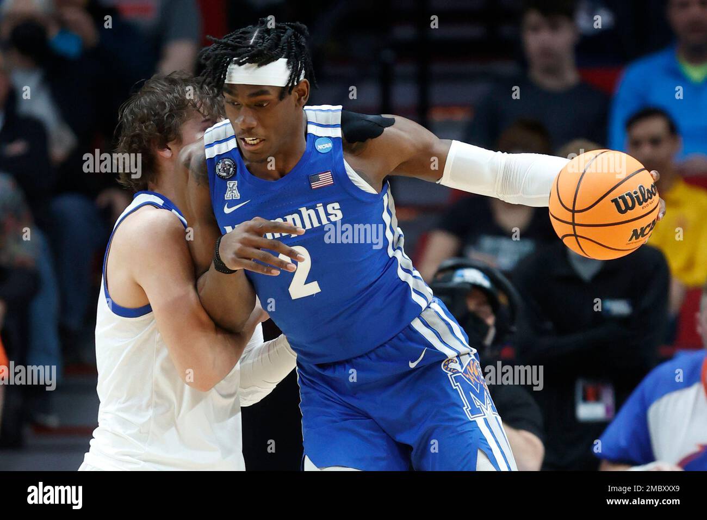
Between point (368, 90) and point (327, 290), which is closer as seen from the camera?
point (327, 290)

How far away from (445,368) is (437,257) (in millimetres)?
2394

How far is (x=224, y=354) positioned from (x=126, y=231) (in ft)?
1.64

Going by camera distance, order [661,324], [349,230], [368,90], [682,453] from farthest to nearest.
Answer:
[368,90]
[661,324]
[682,453]
[349,230]

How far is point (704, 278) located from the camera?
586cm

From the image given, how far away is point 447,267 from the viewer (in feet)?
13.8

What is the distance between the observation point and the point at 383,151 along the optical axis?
127 inches

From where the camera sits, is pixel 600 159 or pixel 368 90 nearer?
pixel 600 159

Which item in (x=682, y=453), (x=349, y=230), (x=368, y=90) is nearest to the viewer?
(x=349, y=230)

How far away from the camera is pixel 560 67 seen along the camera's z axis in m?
6.32

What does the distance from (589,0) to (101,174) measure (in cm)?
378

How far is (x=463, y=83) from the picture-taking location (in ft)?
25.6

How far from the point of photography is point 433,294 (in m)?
3.81

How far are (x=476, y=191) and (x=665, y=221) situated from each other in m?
2.83

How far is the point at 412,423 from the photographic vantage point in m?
3.28

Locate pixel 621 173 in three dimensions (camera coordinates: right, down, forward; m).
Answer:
(0.84, -0.27, 3.19)

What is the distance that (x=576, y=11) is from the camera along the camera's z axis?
6730 mm

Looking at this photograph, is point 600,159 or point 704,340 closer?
point 600,159

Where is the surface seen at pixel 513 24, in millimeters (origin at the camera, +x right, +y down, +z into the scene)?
(1282, -1883, 8156)

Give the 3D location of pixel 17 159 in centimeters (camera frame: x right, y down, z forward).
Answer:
(-201, -60, 609)

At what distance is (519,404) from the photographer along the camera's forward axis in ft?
13.2

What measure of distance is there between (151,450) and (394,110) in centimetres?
443

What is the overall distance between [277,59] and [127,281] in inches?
33.4
